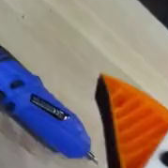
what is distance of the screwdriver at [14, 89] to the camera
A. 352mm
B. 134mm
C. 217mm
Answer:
A.
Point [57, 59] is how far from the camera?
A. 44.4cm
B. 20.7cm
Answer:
A.
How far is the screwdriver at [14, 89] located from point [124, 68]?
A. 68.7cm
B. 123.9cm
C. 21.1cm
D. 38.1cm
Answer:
C.
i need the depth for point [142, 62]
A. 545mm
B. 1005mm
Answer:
A.
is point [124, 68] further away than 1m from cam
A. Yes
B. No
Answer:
B.
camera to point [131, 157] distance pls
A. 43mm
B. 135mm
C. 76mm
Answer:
B.
